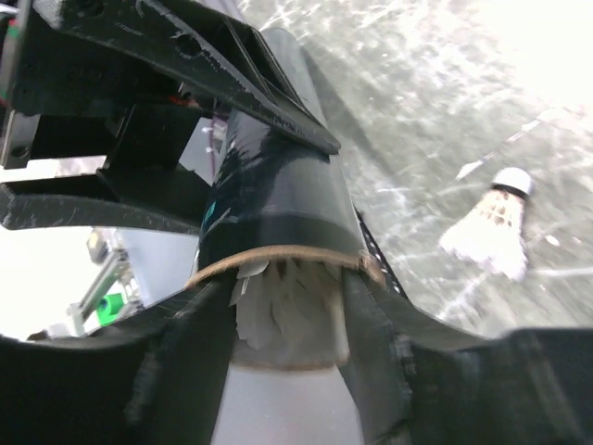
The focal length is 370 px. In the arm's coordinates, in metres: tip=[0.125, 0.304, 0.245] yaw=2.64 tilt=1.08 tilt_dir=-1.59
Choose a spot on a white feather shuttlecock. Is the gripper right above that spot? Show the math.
White feather shuttlecock: at (289, 303)
Where the gripper would land: (290, 265)
Error right in the image ≈ 0.005 m
Error up in the image ≈ -0.014 m
Image right, in the arm's axes = (cos(yaw), sin(yaw)) = (cos(2.64), sin(2.64)) = (-0.877, 0.481)
Image up, in the arm's axes = (-sin(yaw), cos(yaw)) = (-0.481, -0.877)
Move = error right · image right + error up · image up = 0.005 · (-0.877, 0.481) + (-0.014) · (-0.481, -0.877) = (0.002, 0.015) m
New position = tip + move = (0.125, 0.304) + (0.002, 0.015) = (0.127, 0.319) m
Length of the move = √(0.002² + 0.015²) = 0.015 m
Lined up (within 0.02 m)? 0.015 < 0.02, so yes
